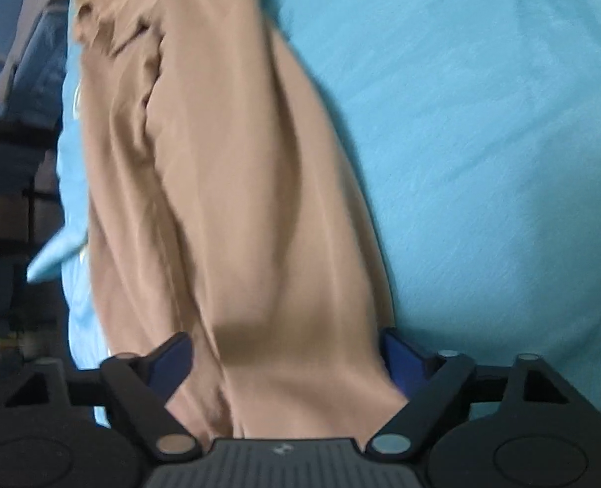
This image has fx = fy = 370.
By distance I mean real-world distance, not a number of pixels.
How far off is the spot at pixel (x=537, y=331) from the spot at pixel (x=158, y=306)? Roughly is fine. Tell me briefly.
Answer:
0.20 m
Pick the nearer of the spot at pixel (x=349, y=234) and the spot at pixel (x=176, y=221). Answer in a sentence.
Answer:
That would be the spot at pixel (x=349, y=234).
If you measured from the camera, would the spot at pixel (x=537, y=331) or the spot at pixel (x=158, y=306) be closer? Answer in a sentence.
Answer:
Pretty sure it's the spot at pixel (x=537, y=331).
